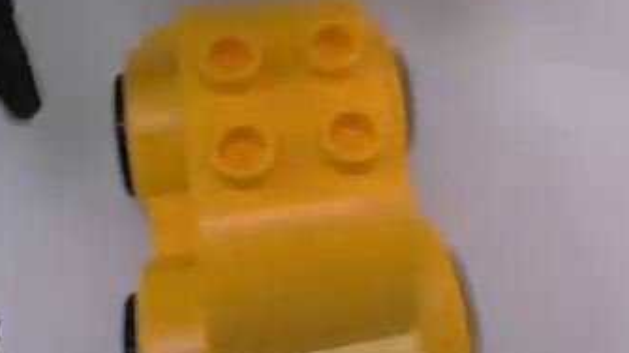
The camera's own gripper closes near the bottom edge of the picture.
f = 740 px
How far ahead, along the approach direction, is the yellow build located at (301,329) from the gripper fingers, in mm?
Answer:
12 mm.
